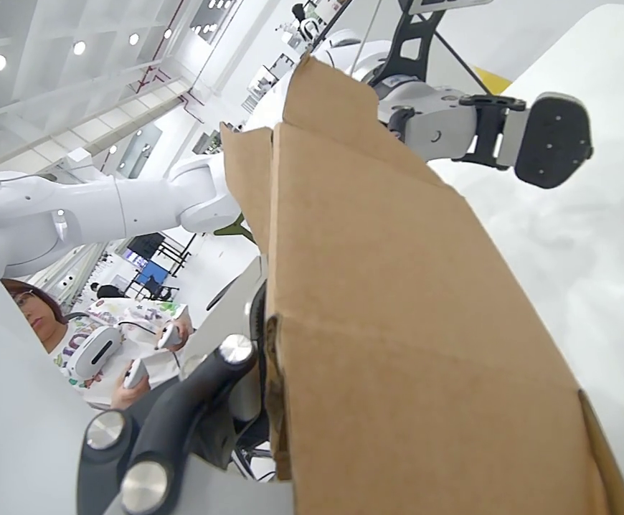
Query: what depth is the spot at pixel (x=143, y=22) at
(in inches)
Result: 231.6 inches
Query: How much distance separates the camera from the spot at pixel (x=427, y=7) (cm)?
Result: 21.7 centimeters
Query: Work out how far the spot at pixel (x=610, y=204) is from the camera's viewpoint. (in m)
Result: 0.305 meters
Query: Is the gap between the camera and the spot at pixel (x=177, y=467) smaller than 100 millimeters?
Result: Yes
